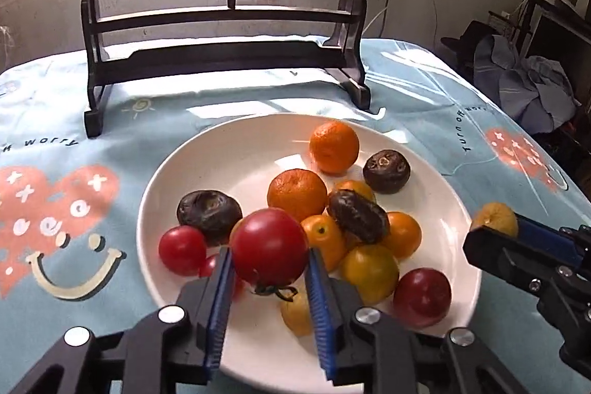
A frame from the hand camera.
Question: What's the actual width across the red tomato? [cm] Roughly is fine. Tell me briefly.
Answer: Best guess: 3 centimetres.

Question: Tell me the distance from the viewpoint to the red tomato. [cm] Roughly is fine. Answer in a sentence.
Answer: I'd say 11 centimetres.

